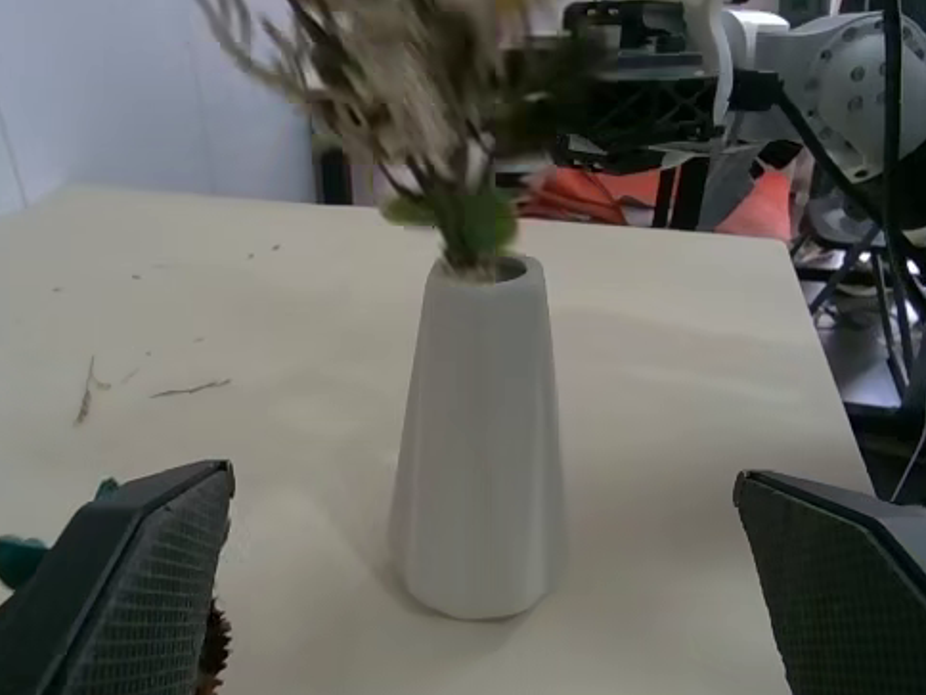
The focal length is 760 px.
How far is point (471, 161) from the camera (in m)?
0.234
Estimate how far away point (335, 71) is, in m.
0.213
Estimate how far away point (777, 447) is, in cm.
40.2
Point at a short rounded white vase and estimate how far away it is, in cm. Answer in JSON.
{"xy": [479, 502], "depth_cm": 29.1}
